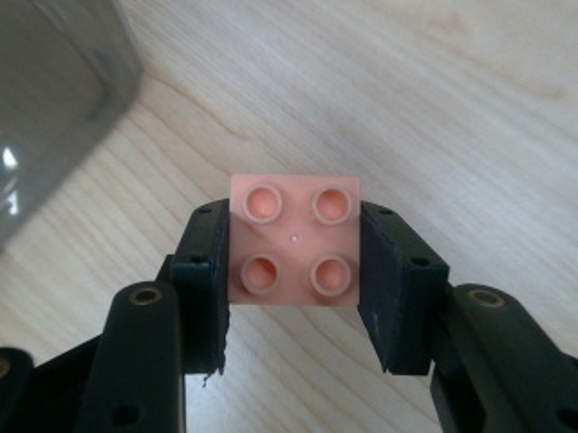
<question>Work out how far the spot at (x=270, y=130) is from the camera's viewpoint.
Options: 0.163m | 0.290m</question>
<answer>0.163m</answer>
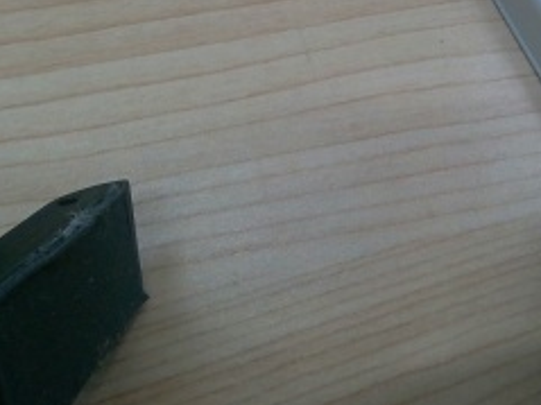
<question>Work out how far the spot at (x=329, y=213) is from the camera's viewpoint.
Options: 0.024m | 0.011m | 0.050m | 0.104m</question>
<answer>0.104m</answer>
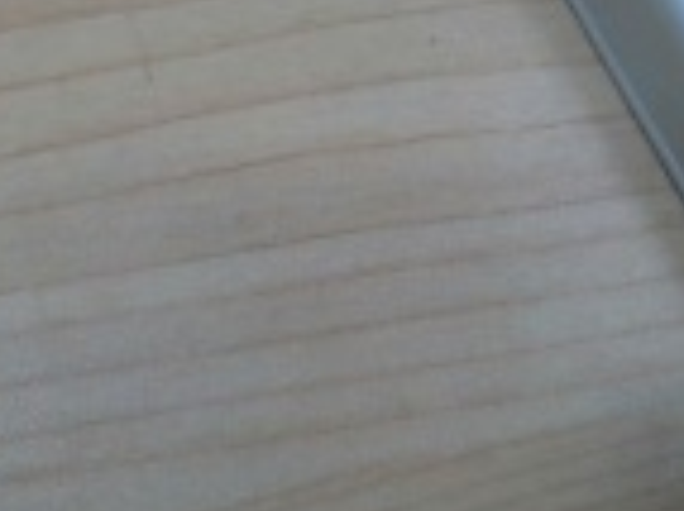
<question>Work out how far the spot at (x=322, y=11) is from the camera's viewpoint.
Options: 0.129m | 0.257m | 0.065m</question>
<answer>0.129m</answer>
